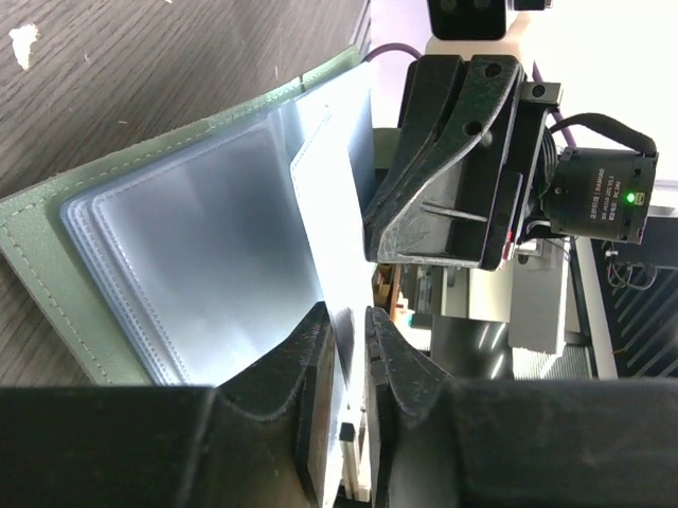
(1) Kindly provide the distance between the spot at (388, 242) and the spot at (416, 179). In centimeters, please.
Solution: The distance is about 3.2 cm.
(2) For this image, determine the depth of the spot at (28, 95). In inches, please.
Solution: Close to 4.3 in.
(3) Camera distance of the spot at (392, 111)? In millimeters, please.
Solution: Somewhere near 675 mm.
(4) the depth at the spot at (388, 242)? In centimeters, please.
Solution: Roughly 17.5 cm.
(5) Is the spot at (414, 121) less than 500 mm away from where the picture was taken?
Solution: yes
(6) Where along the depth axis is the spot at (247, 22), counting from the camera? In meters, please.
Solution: Depth: 0.228 m.
